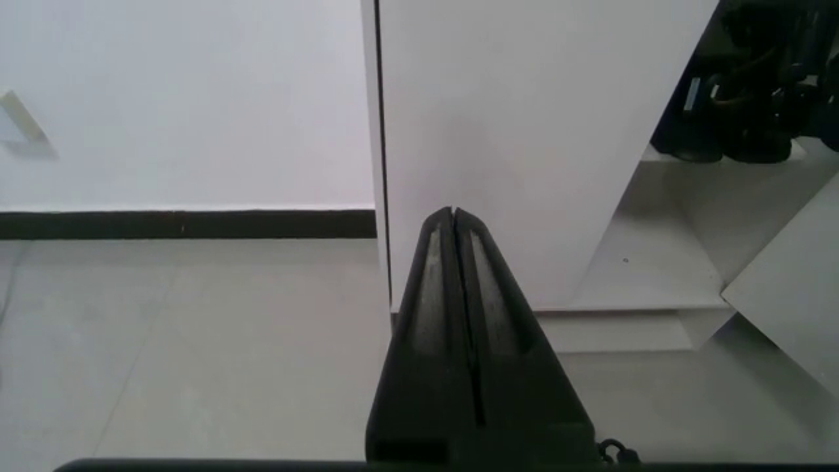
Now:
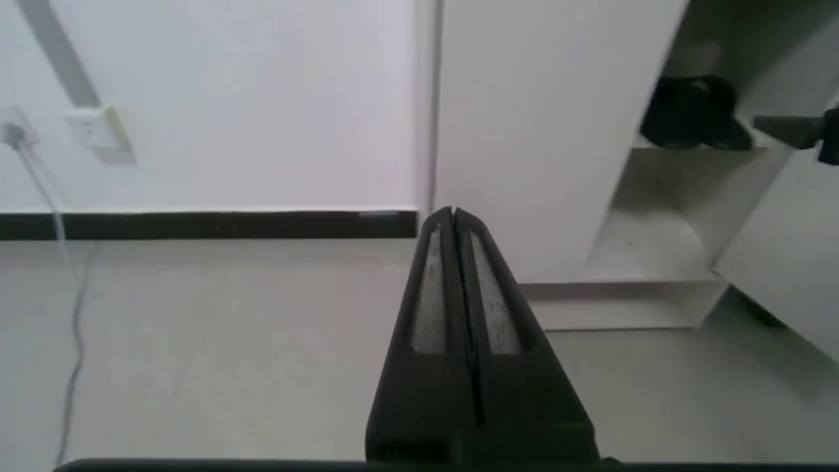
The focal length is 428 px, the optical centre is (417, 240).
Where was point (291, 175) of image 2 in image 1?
[237, 170]
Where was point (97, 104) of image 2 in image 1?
out of view
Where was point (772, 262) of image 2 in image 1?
[799, 303]
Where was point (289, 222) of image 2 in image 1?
[240, 222]
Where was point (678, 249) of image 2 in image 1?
[684, 272]
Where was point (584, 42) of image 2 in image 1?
[573, 34]
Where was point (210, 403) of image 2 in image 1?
[138, 441]
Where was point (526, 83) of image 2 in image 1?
[493, 89]
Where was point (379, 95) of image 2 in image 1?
[332, 79]
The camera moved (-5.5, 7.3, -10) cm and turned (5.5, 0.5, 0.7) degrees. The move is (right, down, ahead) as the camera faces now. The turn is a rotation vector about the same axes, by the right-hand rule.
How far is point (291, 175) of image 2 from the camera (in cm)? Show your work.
Same point in image 1: (237, 170)
Lens distortion: small
Without the rotation = (237, 170) rotated by (-5.5, -0.5, -0.7) degrees = (234, 214)
Disparity in x = 234 − 291 = -57 px
Pixels from centre = 234 − 417 = -183 px
Depth = (focal length × move right − pixels from centre × move ahead) / disparity = (428 × (-5.5) − (-183) × (-10)) / (-57) = (-2354 − 1830) / (-57) = -4184 / (-57) = 73.4 cm
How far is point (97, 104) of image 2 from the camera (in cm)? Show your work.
Same point in image 1: out of view, so can't triangulate
Depth ≈ 63.4 cm
